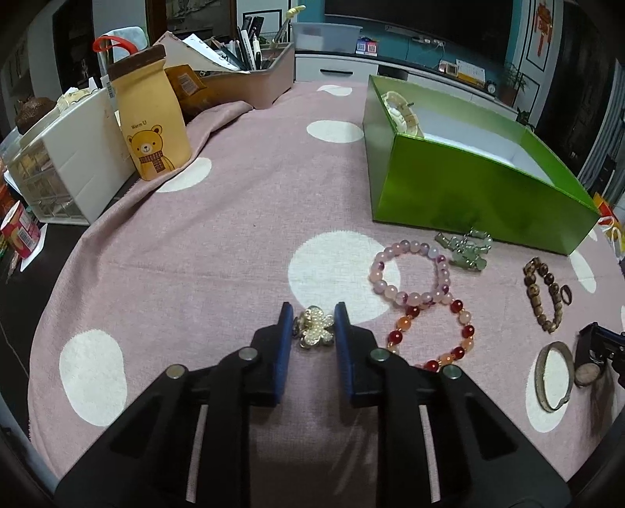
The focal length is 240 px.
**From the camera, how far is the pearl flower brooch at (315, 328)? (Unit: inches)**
5

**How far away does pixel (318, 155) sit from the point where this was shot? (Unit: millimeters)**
234

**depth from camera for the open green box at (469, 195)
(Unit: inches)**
6

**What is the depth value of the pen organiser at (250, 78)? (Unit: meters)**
0.28

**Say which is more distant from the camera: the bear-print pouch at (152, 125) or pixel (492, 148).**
pixel (492, 148)

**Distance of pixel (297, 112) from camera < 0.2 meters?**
no

